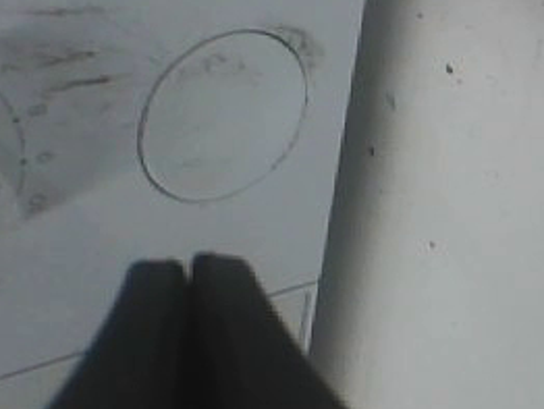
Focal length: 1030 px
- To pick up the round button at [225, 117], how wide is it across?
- 3.6 centimetres.
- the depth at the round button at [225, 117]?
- 19.1 centimetres.
